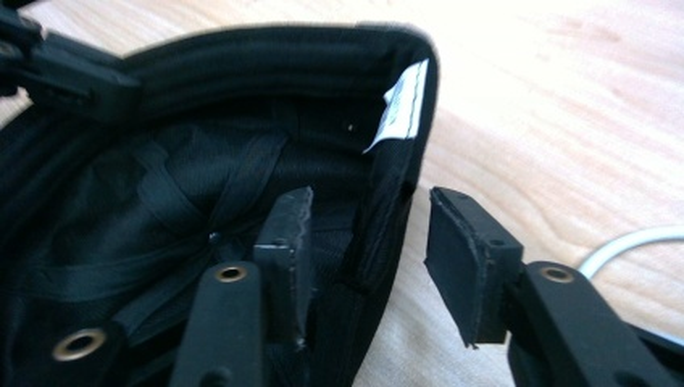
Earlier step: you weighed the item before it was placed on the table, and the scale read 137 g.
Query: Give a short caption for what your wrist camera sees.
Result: Gripper jaws around a black fabric edge
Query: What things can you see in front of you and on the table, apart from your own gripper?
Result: black fabric item, white tag, white cable
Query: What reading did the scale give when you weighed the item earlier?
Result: 137 g
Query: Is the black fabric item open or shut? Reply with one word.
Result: open
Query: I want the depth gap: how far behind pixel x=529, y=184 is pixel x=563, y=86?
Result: 3.5 cm
